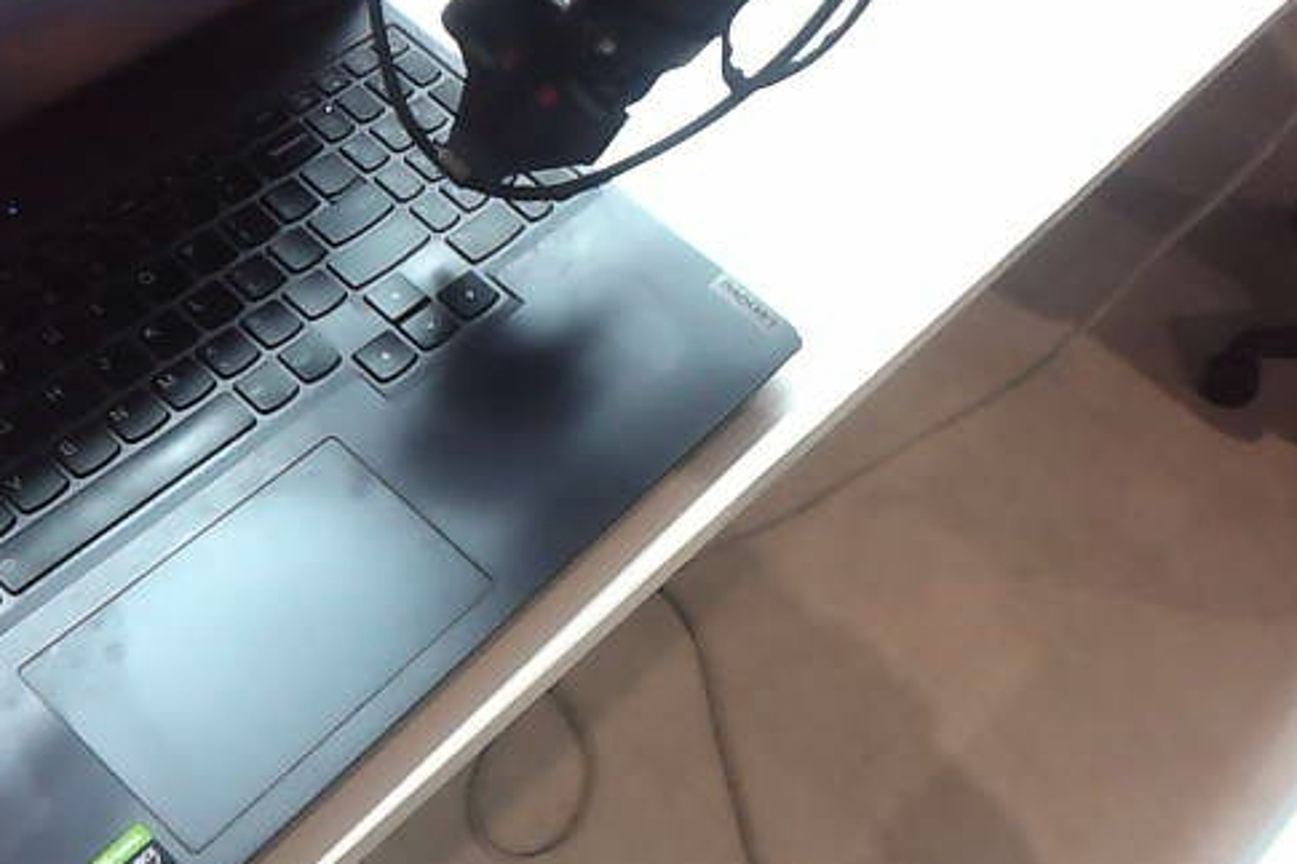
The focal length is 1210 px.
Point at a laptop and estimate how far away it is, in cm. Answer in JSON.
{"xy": [135, 426], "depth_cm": 39.0}
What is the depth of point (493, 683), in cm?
38.6
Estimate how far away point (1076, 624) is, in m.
1.361
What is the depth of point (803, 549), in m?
1.341
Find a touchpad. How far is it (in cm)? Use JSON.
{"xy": [233, 656], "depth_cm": 36.1}
